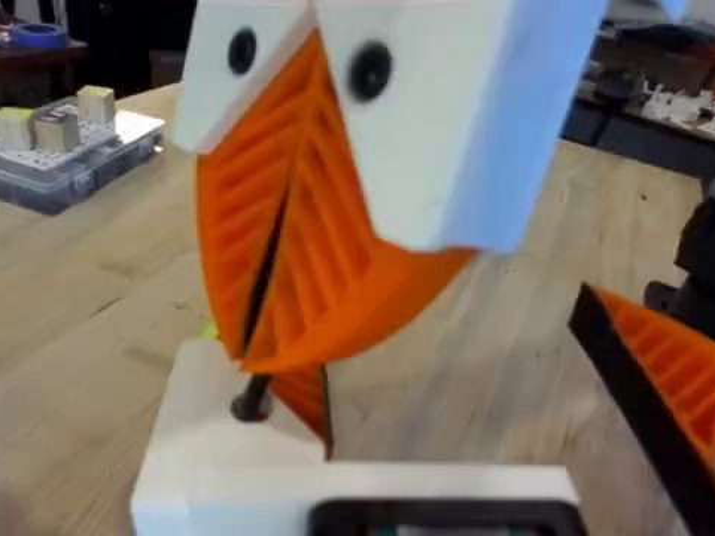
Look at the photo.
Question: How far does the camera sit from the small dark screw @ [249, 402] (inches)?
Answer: Depth: 5.0in.

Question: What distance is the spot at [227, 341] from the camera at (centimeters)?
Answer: Estimated at 15.7cm.

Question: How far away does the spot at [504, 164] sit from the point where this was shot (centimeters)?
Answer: 10.7cm from the camera.

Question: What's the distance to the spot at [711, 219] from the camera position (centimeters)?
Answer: It's roughly 40.6cm from the lens.

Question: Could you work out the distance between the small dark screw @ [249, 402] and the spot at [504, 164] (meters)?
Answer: Close to 0.077m.

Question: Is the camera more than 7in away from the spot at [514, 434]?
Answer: yes

